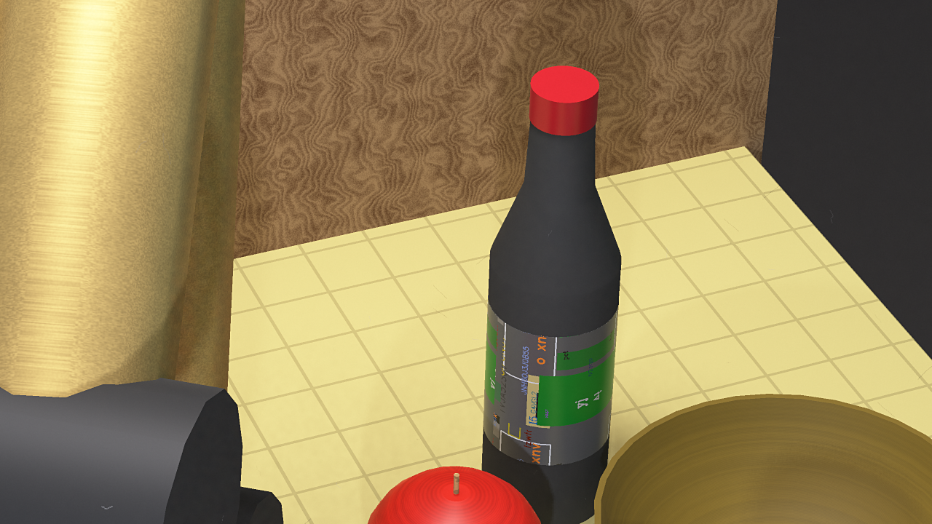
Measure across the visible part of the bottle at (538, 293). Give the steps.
Physical size ≈ 5.9 cm
Opposite edges: (489, 290), (618, 298)
Size in pixels = √((618 - 489)² + (298 - 290)²) = 129 px
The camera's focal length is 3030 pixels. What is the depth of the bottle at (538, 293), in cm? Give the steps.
Depth = focal length · physical size / size in pixels = 3030 · 5.9 / 129 = 138.6 cm
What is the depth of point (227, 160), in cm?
110.0
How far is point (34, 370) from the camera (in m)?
0.929
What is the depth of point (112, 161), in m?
0.948
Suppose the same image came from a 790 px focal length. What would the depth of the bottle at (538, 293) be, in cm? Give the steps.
Depth = focal length · physical size / size in pixels = 790 · 5.9 / 129 = 36.1 cm
